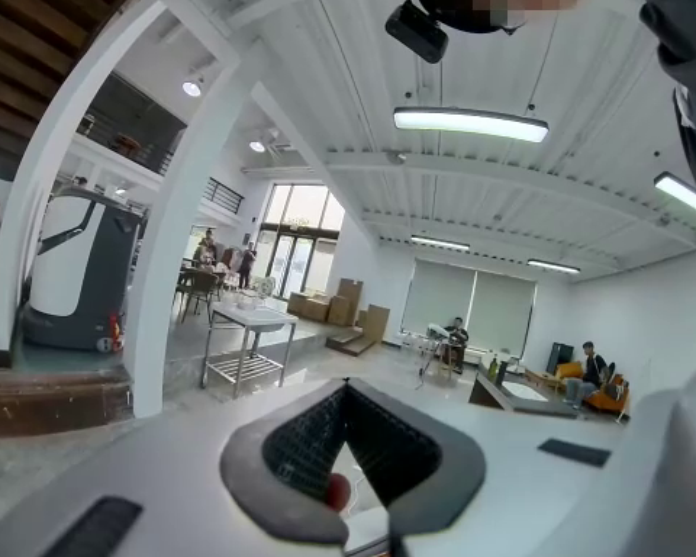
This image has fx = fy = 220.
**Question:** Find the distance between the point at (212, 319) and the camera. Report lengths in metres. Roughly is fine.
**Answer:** The distance from the camera to the point at (212, 319) is 1.68 metres.

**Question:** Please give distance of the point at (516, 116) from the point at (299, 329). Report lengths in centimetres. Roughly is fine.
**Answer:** A straight line from the point at (516, 116) to the point at (299, 329) would be 403 centimetres long.

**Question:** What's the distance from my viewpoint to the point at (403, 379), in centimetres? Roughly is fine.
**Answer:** Seen from the camera, the point at (403, 379) lies at a depth of 329 centimetres.

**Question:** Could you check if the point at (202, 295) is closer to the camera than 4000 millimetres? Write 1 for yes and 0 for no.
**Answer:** 1

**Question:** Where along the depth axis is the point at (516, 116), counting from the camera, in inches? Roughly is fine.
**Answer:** From the lens, the point at (516, 116) is about 42 inches away.

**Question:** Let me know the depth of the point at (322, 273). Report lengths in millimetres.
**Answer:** From the lens, the point at (322, 273) is about 5388 millimetres away.

